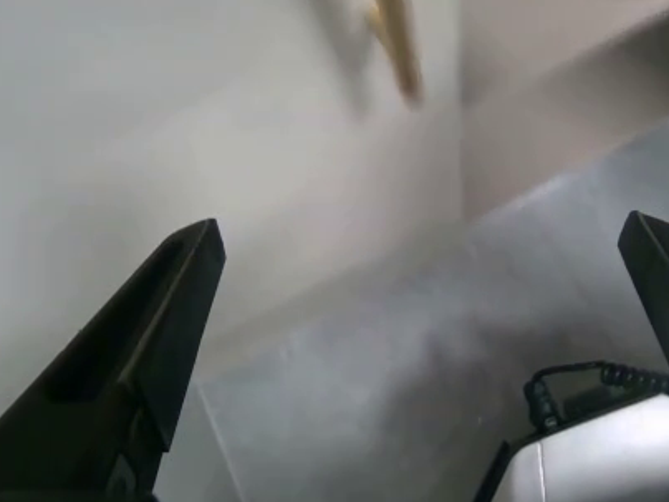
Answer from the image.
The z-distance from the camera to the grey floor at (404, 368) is 774 mm.
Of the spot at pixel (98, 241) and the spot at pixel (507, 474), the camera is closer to the spot at pixel (98, 241).
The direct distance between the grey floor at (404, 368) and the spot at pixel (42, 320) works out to 527 mm.
